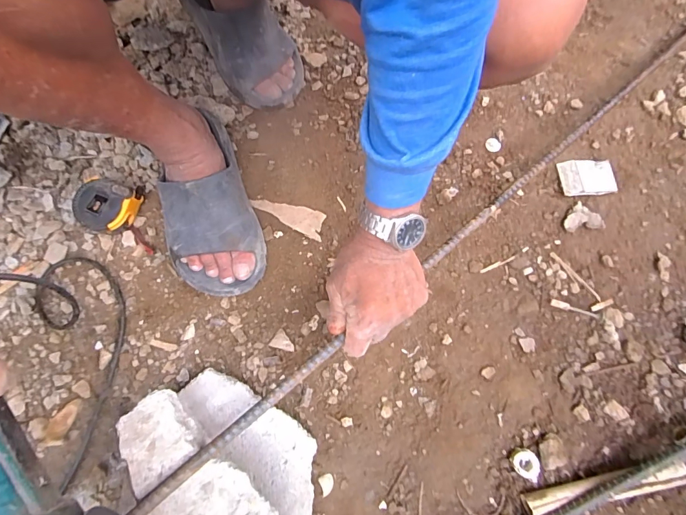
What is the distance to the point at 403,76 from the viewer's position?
279 millimetres

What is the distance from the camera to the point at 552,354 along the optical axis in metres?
0.464

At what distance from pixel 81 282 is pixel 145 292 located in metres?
0.087

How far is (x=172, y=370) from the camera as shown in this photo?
1.536 feet

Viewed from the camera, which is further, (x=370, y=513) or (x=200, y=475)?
(x=370, y=513)

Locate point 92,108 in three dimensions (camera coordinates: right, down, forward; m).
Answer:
(-0.194, -0.115, 0.295)

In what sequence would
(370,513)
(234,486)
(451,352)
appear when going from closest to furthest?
(234,486), (370,513), (451,352)

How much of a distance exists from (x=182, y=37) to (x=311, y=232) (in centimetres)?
40.2

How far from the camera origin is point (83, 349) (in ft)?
1.570

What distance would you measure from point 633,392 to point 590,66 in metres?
0.490

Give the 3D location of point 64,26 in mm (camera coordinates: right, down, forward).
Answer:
(-165, -137, 226)

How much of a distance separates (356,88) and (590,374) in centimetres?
50.2

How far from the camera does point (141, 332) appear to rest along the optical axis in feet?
1.588

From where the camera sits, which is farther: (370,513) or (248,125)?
(248,125)

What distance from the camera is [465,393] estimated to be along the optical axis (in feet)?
1.468

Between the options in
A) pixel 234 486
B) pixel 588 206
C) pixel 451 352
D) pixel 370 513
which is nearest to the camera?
pixel 234 486

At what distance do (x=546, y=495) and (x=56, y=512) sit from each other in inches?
17.35

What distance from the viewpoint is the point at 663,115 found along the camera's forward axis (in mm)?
591

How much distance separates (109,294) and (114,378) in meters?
0.107

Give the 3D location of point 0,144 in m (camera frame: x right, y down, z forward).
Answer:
(-0.511, -0.168, 0.567)

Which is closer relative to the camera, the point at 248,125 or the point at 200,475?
the point at 200,475

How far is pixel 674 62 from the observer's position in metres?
0.624

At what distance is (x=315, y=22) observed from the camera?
64.4 cm
